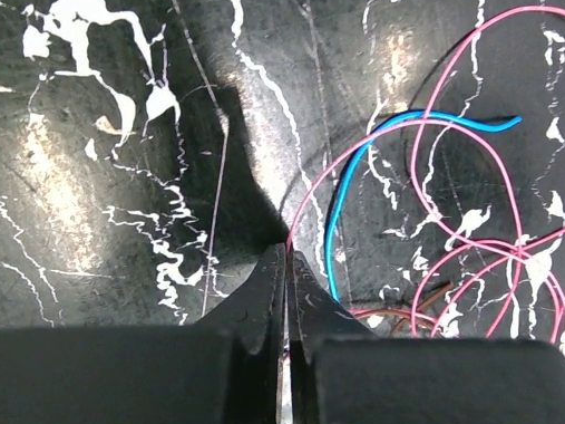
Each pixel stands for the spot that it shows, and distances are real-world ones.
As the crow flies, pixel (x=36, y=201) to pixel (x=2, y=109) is 27 millimetres.
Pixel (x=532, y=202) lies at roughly 175 millimetres from the camera.
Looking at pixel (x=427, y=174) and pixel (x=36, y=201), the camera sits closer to pixel (x=36, y=201).
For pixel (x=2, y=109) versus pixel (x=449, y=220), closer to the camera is pixel (x=2, y=109).
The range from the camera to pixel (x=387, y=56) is 137 millimetres.
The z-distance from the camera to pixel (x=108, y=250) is 140 millimetres.
